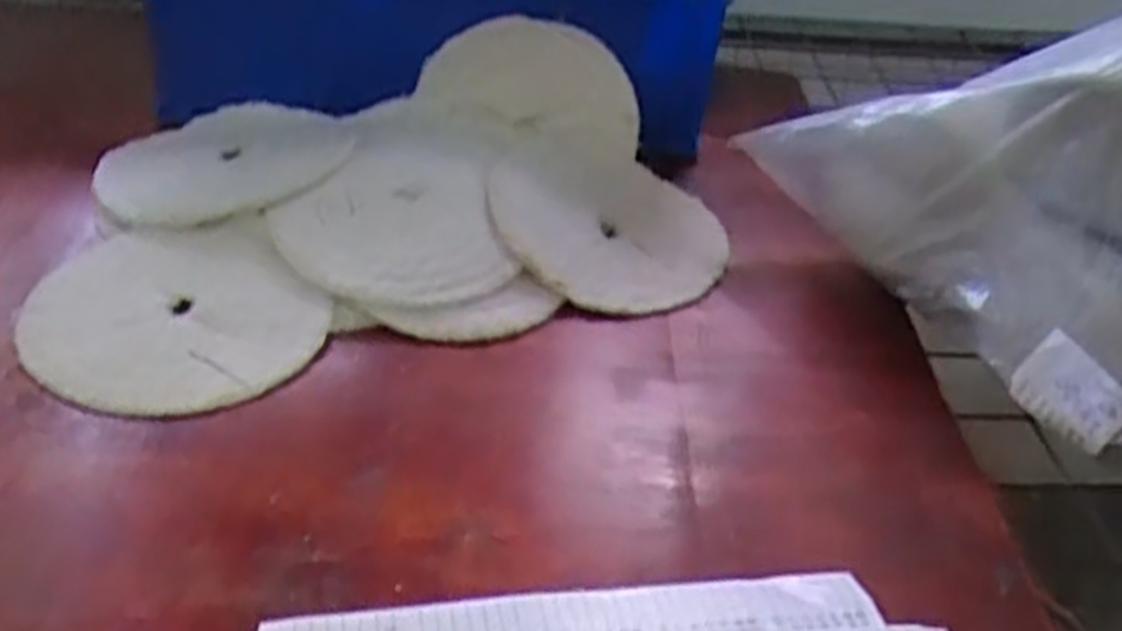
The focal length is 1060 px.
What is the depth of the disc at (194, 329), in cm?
68.0
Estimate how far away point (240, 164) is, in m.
0.790
